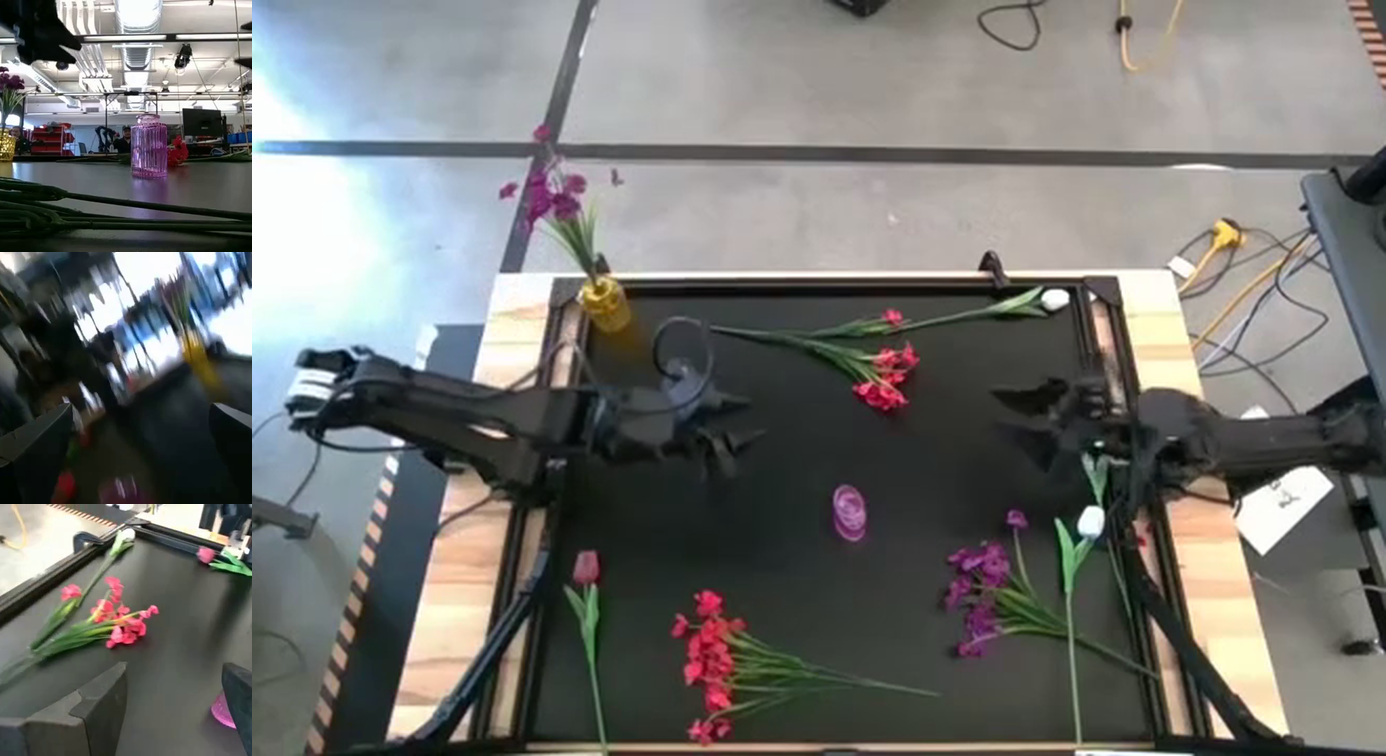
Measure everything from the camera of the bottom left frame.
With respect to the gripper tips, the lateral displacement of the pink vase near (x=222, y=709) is 7.5cm right.
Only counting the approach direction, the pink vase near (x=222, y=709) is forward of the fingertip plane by 14.4cm.
